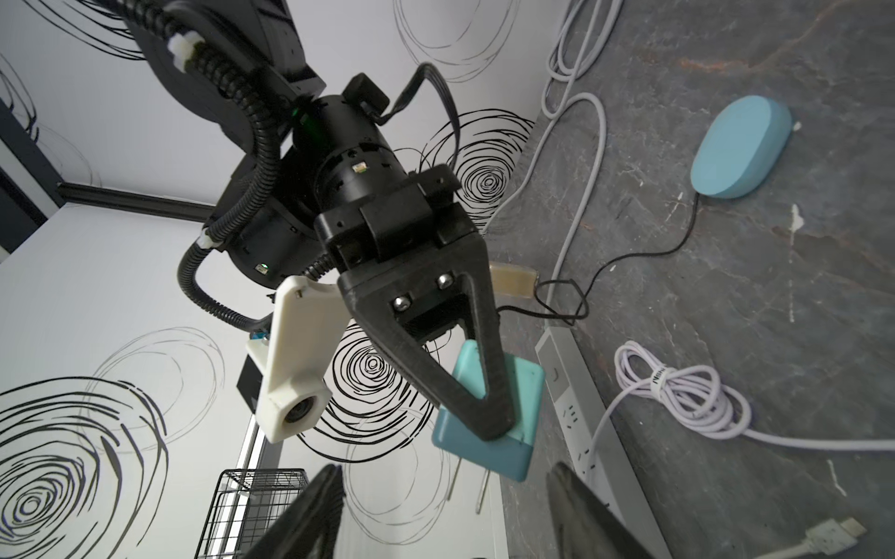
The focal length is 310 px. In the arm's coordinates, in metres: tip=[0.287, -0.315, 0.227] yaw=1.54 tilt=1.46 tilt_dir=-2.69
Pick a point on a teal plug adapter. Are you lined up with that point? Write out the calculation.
Teal plug adapter: pixel (503, 457)
Spot straight below the gripper: right of the image
Gap right in the image ~ -0.030 m
Gap up in the image ~ 0.005 m
Image right, in the arm's axes = (cos(yaw), sin(yaw)) = (cos(1.54), sin(1.54)) = (0.031, 1.000)
Image up, in the arm's axes = (-sin(yaw), cos(yaw)) = (-1.000, 0.031)
Move = gap right * image right + gap up * image up = -0.030 * (0.031, 1.000) + 0.005 * (-1.000, 0.031) = (-0.006, -0.030) m
New position = tip + move = (0.287, -0.315) + (-0.006, -0.030) = (0.281, -0.345) m
Distance to move = sqrt((-0.006)**2 + (-0.030)**2) = 0.031 m
Lined up (within 0.02 m)? 0.031 >= 0.02, so no
